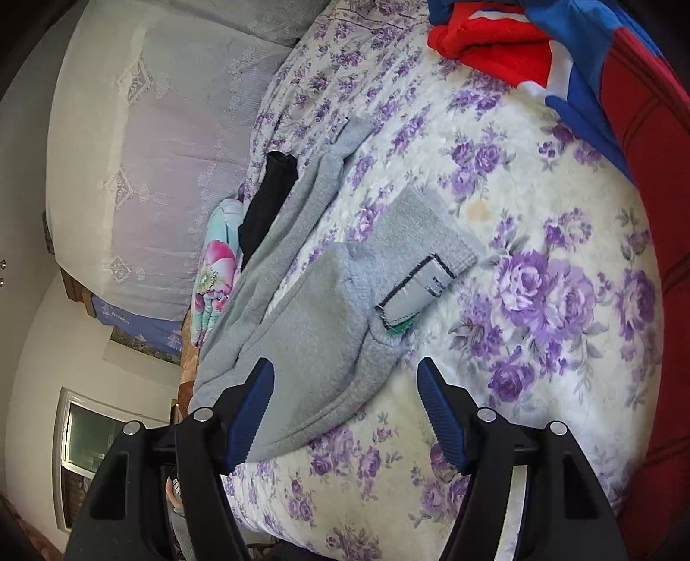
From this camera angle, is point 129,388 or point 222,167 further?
point 129,388

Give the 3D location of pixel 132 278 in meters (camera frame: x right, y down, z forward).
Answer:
(-1.105, -0.077, 1.041)

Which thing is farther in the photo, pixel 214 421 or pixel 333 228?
pixel 333 228

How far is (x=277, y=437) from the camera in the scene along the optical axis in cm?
23.3

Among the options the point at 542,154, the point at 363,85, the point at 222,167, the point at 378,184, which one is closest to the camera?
the point at 542,154

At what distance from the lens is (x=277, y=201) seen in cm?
54.0

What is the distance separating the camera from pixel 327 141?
1.366 feet

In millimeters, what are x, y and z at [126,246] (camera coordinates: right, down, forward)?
(-1027, -221, 909)

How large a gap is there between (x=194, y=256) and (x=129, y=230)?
14.18 inches

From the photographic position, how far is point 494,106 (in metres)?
0.123

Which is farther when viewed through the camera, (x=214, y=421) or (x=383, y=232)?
(x=383, y=232)

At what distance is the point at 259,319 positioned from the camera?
40.8 cm

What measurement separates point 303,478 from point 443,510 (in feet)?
0.466

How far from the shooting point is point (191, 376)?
0.928 metres

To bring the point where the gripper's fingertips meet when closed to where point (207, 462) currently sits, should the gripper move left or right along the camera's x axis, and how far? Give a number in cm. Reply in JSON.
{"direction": "left", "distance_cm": 3.7}

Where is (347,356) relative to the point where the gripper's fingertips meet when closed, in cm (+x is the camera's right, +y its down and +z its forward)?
(-0.1, 0.4, 4.2)

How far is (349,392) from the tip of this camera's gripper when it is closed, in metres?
0.052

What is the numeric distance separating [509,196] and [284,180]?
0.515 metres

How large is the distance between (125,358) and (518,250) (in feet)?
7.764

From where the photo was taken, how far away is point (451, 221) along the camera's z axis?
14.0 cm

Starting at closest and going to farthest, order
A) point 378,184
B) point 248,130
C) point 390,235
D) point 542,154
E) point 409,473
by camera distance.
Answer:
point 542,154 < point 409,473 < point 390,235 < point 378,184 < point 248,130

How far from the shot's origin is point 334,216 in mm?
298

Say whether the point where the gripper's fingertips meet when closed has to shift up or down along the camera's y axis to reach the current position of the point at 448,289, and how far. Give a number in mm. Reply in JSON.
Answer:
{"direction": "up", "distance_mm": 39}

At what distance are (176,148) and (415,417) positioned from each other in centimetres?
103.4

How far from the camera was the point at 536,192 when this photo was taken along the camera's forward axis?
94 mm

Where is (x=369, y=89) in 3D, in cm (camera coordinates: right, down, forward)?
(3.7, -33.0, 33.7)

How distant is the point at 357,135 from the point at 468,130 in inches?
7.40
